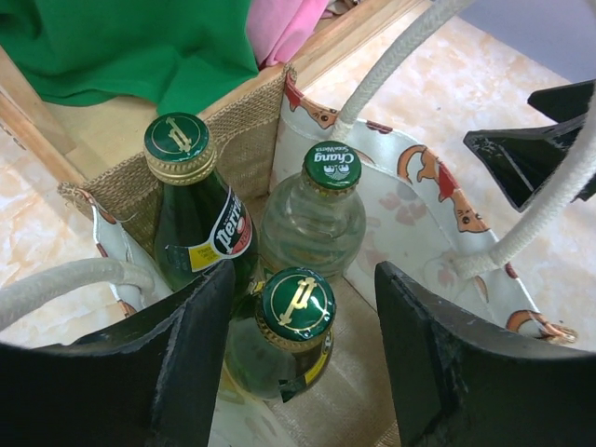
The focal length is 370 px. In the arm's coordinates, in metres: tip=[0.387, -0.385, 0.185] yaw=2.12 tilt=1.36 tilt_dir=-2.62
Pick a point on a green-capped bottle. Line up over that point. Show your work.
Green-capped bottle: at (280, 335)
Spot straight below the gripper: (290, 342)
Gap right in the image ≈ -0.010 m
Gap up in the image ≈ -0.030 m
Image right, in the arm's axes = (cos(yaw), sin(yaw)) = (cos(2.12), sin(2.12)) = (-0.522, 0.853)
Image up, in the arm's axes = (-sin(yaw), cos(yaw)) = (-0.853, -0.522)
Move = gap right × image right + gap up × image up = -0.010 × (-0.522, 0.853) + (-0.030) × (-0.853, -0.522) = (0.031, 0.007) m
New position = tip + move = (0.387, -0.385) + (0.031, 0.007) = (0.418, -0.378) m
Distance to move = √(0.031² + 0.007²) = 0.032 m
Lined up before moving (within 0.02 m)? 0.032 ≥ 0.02, so no
